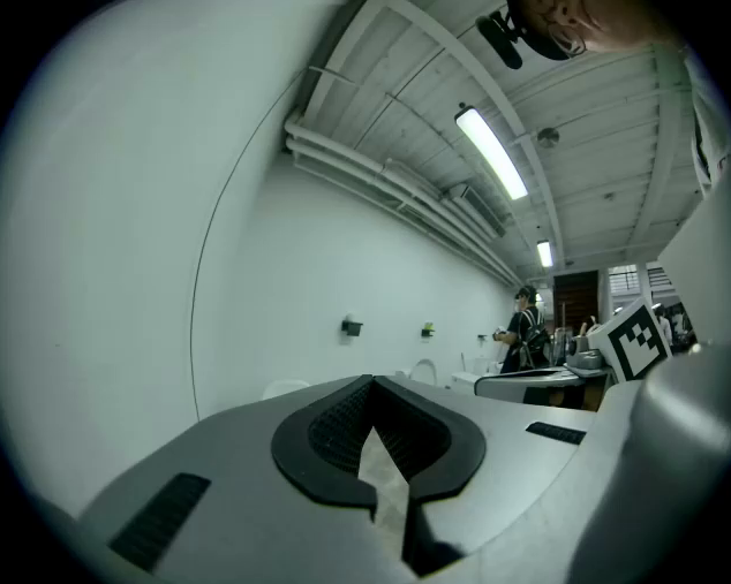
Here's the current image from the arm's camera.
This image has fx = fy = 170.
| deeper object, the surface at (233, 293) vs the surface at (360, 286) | surface at (360, 286) |
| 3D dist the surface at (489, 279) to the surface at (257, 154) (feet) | 14.9 |
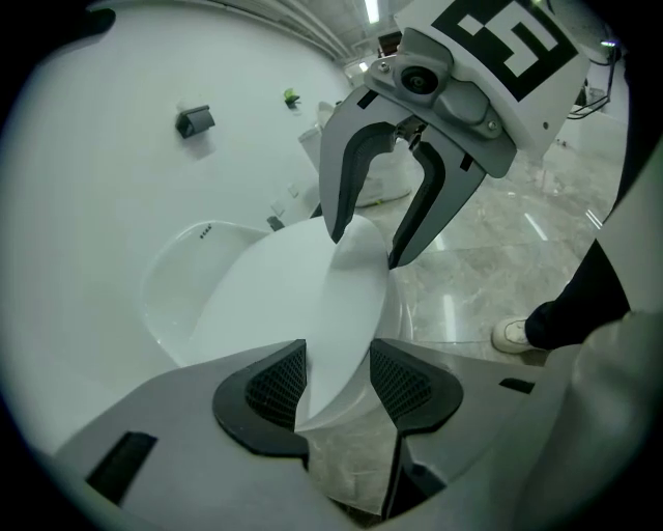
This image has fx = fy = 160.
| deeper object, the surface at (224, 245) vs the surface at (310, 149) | surface at (310, 149) |
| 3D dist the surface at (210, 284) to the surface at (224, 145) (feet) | 2.8 |
